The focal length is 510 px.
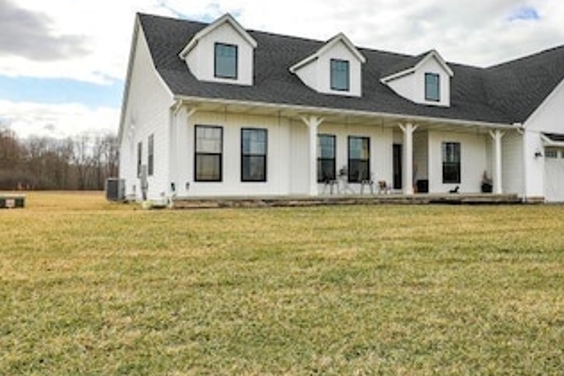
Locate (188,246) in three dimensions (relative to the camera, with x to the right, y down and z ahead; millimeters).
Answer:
(-1254, 823, 7763)

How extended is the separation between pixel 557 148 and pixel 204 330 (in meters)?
18.8

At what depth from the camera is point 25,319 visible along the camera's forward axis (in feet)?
14.6

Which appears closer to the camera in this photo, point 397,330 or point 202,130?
point 397,330

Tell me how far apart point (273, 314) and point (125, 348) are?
1.12m

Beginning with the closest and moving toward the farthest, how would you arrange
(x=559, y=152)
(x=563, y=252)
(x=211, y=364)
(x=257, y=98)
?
(x=211, y=364), (x=563, y=252), (x=257, y=98), (x=559, y=152)

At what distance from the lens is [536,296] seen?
14.7 feet

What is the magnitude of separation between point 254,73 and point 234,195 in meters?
4.30

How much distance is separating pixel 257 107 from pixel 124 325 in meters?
11.8

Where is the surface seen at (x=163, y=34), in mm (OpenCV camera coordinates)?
(-3820, -5198, 18231)

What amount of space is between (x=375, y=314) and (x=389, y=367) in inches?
43.2

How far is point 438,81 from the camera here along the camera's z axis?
18982 millimetres

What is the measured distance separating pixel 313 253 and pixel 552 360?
4.07 meters

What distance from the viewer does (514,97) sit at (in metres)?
19.9

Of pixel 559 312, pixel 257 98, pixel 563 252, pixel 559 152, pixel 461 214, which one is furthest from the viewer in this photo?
pixel 559 152

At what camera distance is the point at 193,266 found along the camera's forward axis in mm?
6309

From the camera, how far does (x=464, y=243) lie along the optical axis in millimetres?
7586

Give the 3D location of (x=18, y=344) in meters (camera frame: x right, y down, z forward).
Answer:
(-1.69, 1.03, 3.89)

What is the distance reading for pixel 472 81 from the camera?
72.3 feet

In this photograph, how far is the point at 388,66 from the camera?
67.5 ft

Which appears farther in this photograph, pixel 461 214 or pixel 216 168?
pixel 216 168

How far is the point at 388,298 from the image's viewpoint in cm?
464
